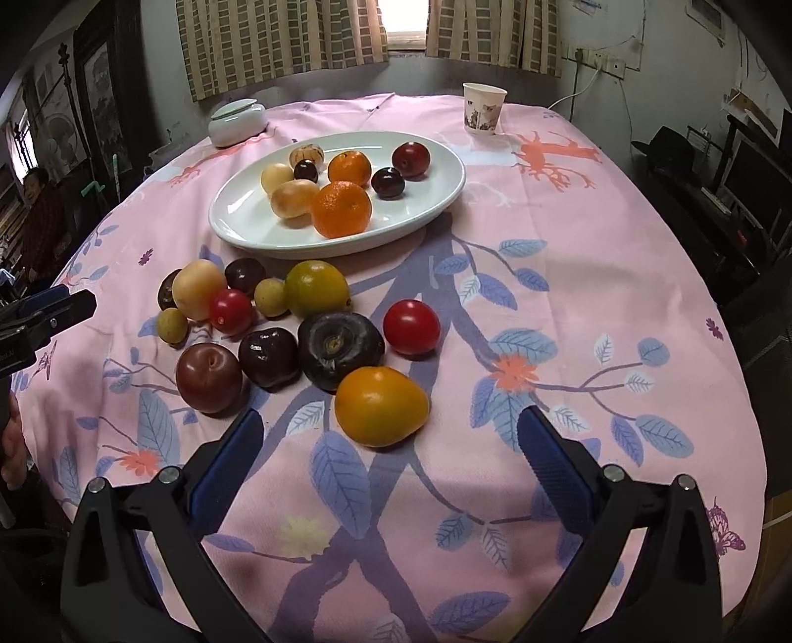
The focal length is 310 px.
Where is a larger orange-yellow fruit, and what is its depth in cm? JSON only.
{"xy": [380, 407], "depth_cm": 12.4}
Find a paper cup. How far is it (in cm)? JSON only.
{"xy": [482, 99], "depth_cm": 35.9}
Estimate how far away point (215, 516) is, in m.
0.062
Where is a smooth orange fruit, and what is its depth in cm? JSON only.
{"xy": [342, 204], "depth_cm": 21.1}
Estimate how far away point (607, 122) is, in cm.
78.2
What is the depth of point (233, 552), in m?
0.098
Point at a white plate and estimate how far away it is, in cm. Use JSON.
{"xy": [243, 219], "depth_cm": 26.8}
